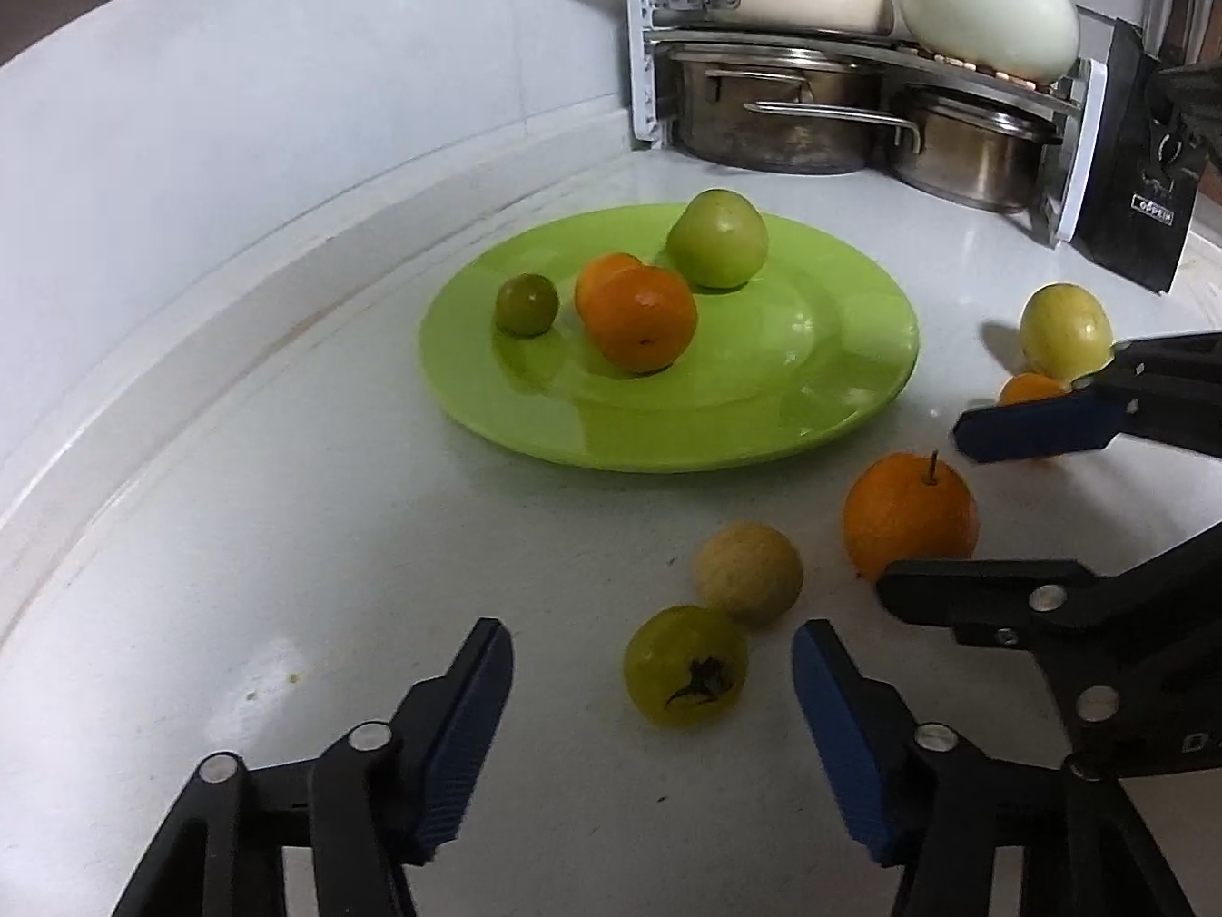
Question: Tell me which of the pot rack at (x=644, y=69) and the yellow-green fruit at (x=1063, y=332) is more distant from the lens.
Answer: pot rack

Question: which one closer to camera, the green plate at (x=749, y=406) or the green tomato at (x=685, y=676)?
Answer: green tomato

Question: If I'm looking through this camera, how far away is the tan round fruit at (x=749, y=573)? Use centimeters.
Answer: 13.7

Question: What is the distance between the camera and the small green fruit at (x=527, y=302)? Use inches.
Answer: 9.0

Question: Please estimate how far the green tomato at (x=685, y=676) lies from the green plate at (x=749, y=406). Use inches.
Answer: 4.3

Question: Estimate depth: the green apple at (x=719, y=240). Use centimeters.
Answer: 23.5

